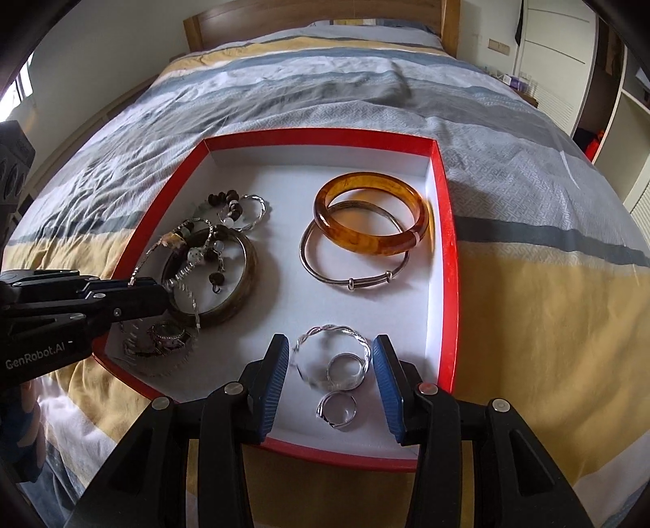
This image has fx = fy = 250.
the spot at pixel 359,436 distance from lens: 4.2 in
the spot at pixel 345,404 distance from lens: 4.5 in
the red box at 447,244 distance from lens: 4.7 in
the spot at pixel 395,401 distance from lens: 2.9 in
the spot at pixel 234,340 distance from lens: 5.3 in
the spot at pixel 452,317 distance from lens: 3.8 in
